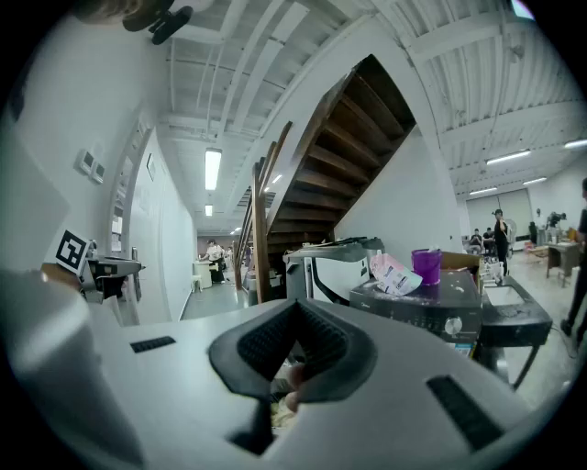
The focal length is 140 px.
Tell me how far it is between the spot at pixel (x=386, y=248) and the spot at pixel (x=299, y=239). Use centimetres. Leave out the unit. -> 136.9
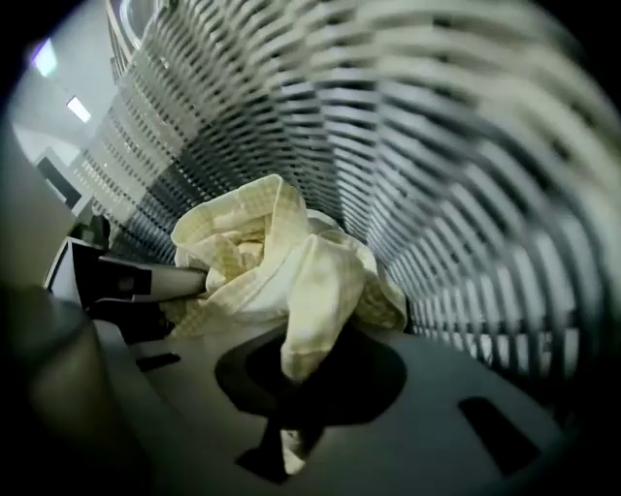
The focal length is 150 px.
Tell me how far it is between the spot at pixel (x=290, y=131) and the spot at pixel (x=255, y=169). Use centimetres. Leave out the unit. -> 7.8
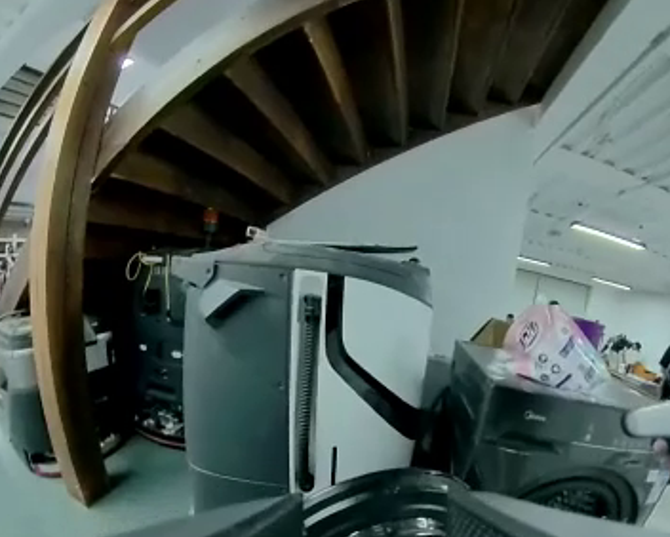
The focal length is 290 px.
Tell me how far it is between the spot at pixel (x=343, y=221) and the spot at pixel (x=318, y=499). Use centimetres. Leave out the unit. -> 176.5
